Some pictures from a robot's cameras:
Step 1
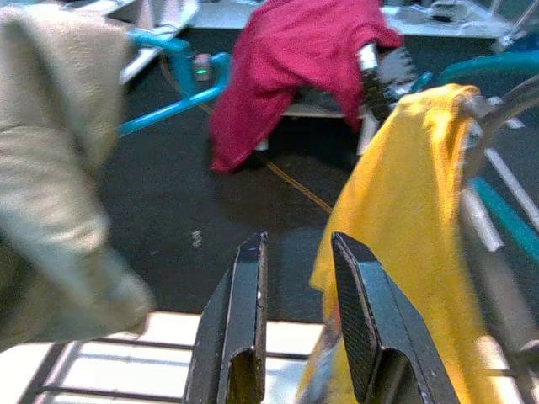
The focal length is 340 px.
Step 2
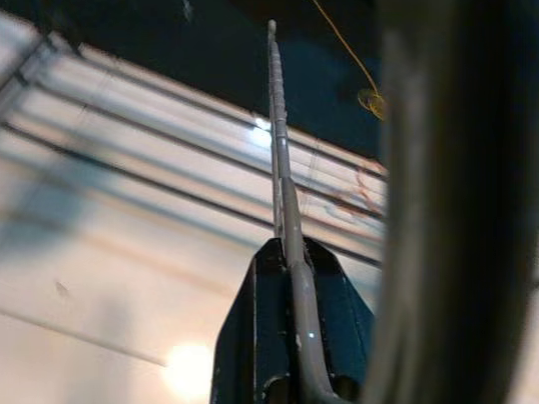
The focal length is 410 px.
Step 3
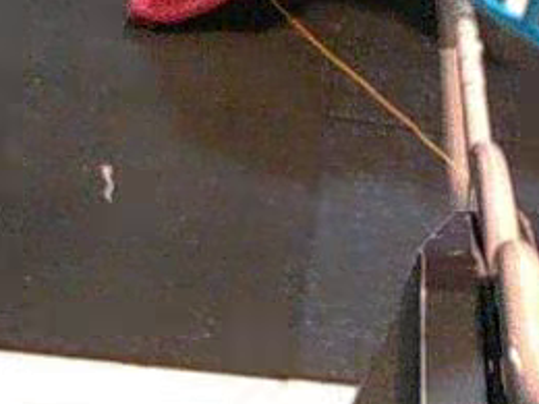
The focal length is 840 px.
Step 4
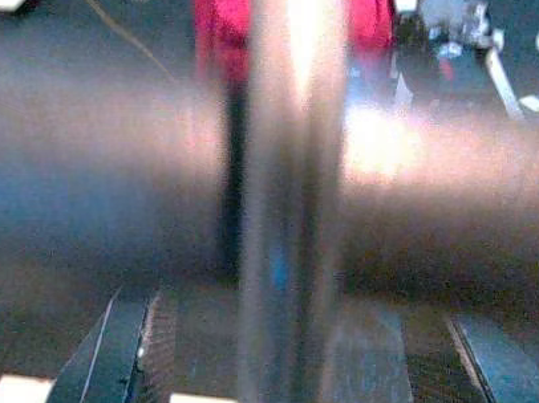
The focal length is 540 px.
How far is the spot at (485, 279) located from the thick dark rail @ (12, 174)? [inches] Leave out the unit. 2.3
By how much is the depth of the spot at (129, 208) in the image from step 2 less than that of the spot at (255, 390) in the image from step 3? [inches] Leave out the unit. 7.4
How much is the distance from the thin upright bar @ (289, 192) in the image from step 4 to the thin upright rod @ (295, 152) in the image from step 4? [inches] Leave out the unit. 0.2
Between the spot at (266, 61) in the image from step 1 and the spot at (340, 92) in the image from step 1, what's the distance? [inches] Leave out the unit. 9.9
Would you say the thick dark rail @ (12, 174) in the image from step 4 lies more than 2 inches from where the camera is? yes
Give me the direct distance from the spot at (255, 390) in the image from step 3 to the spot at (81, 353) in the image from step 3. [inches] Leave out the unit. 7.9
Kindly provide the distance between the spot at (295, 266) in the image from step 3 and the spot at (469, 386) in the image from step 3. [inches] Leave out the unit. 41.4
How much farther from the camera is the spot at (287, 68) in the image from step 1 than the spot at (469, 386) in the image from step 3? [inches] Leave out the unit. 39.1
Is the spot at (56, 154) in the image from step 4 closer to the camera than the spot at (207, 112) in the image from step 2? yes
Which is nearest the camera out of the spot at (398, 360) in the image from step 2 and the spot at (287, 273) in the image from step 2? spot at (398, 360) in the image from step 2
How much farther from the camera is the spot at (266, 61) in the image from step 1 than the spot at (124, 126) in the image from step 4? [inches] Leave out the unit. 40.2
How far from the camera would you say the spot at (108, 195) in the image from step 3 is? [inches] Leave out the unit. 46.6
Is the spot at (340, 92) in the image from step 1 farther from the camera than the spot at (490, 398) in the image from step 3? yes
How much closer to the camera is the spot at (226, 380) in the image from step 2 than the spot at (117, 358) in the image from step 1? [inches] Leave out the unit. 30.5
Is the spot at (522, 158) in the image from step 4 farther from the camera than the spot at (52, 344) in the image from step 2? no
